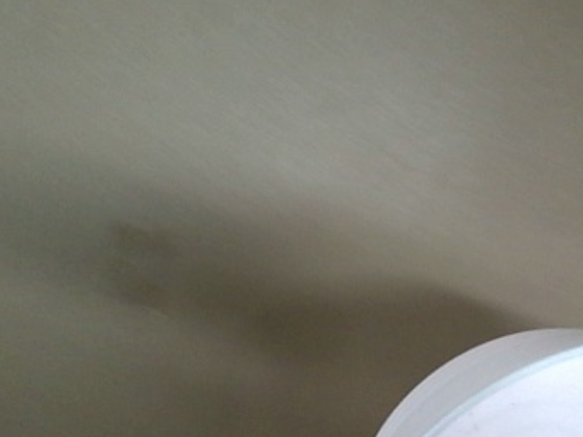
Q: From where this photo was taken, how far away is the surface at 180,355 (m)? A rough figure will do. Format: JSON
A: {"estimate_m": 0.24}
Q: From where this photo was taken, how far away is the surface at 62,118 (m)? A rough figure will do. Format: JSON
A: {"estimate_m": 0.24}
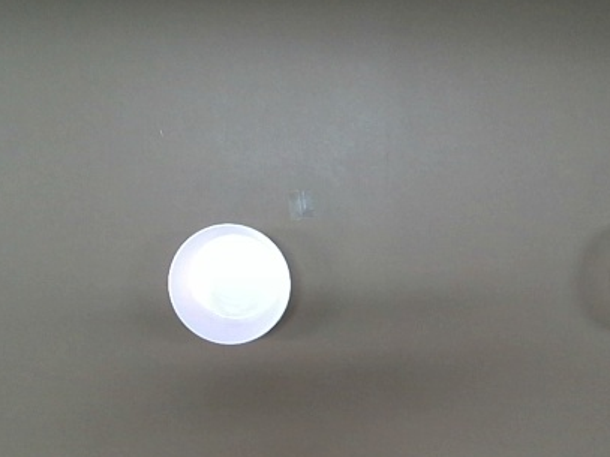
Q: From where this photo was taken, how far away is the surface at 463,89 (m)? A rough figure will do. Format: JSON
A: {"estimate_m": 0.60}
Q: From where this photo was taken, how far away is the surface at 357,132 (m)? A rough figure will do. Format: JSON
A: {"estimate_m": 0.60}
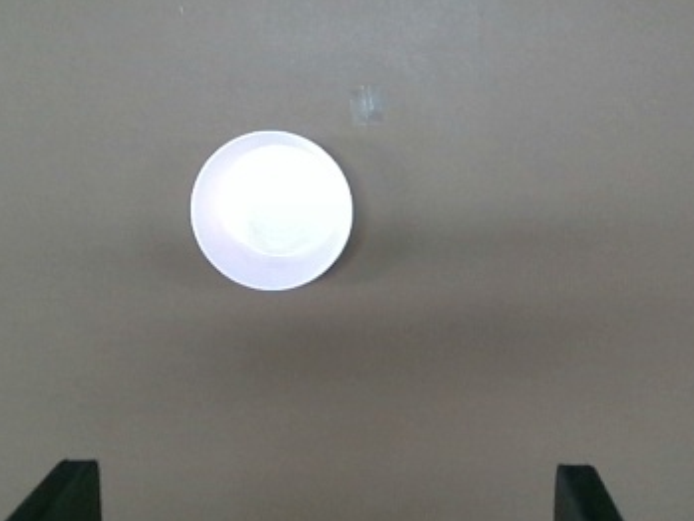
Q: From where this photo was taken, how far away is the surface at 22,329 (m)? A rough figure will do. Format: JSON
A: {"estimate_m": 0.64}
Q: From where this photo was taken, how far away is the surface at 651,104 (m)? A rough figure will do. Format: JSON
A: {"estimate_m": 0.58}
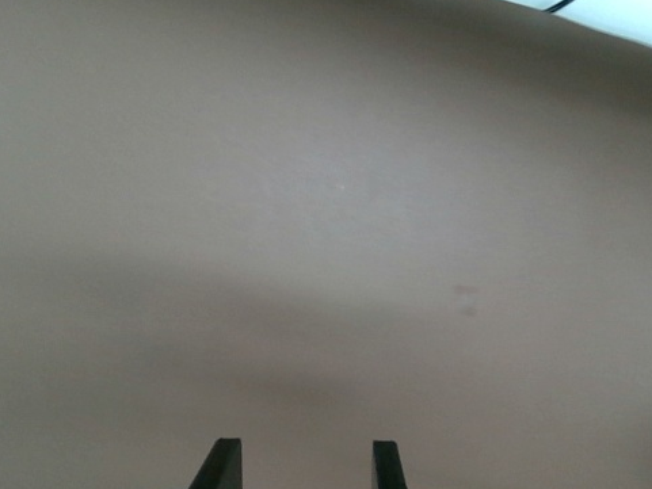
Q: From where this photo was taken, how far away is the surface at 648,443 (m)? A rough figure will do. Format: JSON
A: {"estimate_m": 0.51}
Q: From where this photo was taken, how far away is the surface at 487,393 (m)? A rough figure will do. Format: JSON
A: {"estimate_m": 0.50}
